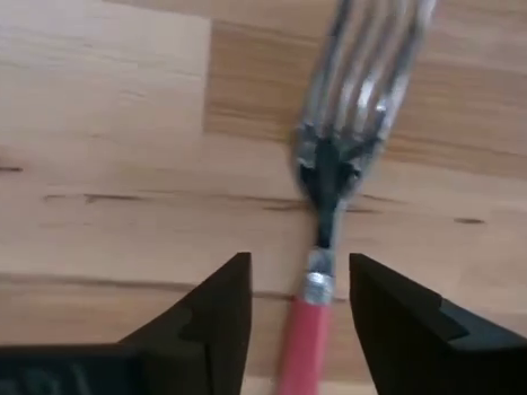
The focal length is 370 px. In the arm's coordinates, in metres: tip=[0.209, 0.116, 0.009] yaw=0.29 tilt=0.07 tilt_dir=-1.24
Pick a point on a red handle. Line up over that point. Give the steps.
Red handle: pixel (302, 362)
Where the gripper would land: (301, 233)
Gap right in the image ~ 0.003 m
Gap up in the image ~ -0.056 m
Image right, in the arm's axes = (cos(yaw), sin(yaw)) = (cos(0.29), sin(0.29)) = (0.958, 0.286)
Image up, in the arm's axes = (-sin(yaw), cos(yaw)) = (-0.286, 0.958)
Move = gap right * image right + gap up * image up = 0.003 * (0.958, 0.286) + (-0.056) * (-0.286, 0.958) = (0.019, -0.053) m
Target = tip + move = (0.209, 0.116) + (0.019, -0.053) = (0.228, 0.063) m
Length of the move = sqrt(0.019**2 + (-0.053)**2) = 0.056 m
Already lined up (within 0.02 m)? 0.056 >= 0.02, so no
